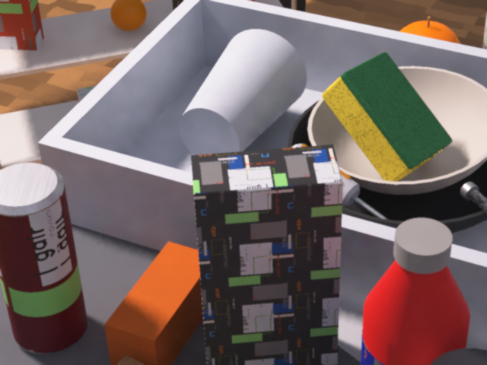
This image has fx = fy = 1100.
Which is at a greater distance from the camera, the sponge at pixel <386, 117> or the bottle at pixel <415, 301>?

The sponge.

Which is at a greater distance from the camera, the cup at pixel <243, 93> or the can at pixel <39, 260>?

The cup.

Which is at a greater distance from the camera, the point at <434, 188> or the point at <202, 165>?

The point at <434, 188>.

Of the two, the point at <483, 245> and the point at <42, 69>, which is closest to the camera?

The point at <483, 245>.

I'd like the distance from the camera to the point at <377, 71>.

85.6 cm.

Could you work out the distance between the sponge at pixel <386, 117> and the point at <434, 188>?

6.5 cm.

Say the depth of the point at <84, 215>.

86.5 cm.

